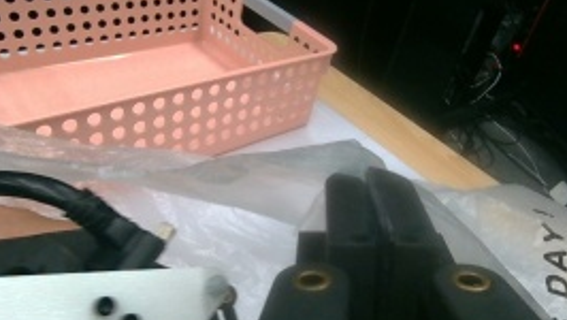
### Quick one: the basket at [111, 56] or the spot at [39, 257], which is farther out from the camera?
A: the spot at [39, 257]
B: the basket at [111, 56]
B

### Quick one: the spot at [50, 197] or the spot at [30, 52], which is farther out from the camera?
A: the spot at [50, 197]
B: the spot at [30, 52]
B

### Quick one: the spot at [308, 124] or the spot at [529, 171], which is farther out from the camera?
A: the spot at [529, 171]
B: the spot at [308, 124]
A

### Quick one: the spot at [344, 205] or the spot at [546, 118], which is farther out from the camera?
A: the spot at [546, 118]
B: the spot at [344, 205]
A

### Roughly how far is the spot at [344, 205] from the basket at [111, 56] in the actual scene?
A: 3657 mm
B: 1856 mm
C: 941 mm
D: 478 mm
D

